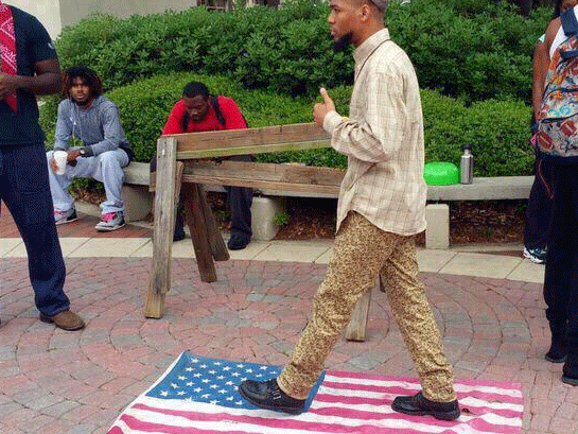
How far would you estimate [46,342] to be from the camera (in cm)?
475

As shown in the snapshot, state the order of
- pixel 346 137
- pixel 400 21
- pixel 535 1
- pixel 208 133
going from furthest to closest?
1. pixel 535 1
2. pixel 400 21
3. pixel 208 133
4. pixel 346 137

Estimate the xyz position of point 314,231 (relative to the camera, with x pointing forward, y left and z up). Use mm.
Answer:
(6934, -218, -127)

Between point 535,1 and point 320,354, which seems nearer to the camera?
point 320,354

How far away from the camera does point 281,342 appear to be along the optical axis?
183 inches

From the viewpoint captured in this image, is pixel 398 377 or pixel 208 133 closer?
pixel 398 377

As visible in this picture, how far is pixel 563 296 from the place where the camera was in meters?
4.05

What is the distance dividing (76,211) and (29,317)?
120 inches

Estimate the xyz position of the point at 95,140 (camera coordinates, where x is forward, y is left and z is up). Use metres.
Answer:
(7.65, 1.81, 0.71)

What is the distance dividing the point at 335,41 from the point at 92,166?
460cm

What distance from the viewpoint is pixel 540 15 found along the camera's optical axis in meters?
9.44

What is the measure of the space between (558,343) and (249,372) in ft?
5.28

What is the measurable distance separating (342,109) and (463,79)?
5.41 ft

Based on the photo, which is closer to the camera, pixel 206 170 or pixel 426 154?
pixel 206 170

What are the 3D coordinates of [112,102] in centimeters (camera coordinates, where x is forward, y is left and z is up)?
(794, 171, 111)

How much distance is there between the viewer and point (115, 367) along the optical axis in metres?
4.34

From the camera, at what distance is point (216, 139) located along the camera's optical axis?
481cm

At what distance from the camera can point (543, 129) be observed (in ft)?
12.2

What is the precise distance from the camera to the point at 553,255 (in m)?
4.03

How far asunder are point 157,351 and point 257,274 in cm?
151

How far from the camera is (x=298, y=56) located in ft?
29.4

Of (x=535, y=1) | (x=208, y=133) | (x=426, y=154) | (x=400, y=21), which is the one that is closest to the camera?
(x=208, y=133)

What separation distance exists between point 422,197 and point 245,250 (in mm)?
3288
